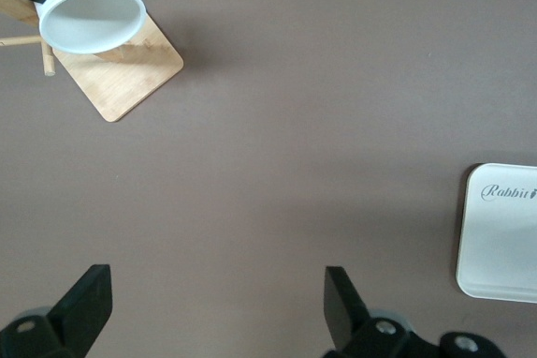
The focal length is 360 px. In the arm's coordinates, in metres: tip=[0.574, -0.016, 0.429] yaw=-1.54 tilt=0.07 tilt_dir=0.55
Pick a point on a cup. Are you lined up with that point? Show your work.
Cup: pixel (79, 24)
Where the gripper would land: (244, 179)
Offset right in the picture ≈ -0.141 m
Offset up in the picture ≈ 0.173 m
Picture right, in the arm's axes = (cos(yaw), sin(yaw)) = (cos(-1.54), sin(-1.54)) = (0.031, -1.000)
Picture up, in the arm's axes = (-sin(yaw), cos(yaw)) = (1.000, 0.031)
Move = offset right × picture right + offset up × picture up = -0.141 × (0.031, -1.000) + 0.173 × (1.000, 0.031) = (0.169, 0.146) m
Goal = tip + move = (0.574, -0.016) + (0.169, 0.146) = (0.743, 0.130) m
Length of the move = √(0.169² + 0.146²) = 0.223 m
Lined up (within 0.02 m)? 0.223 ≥ 0.02, so no
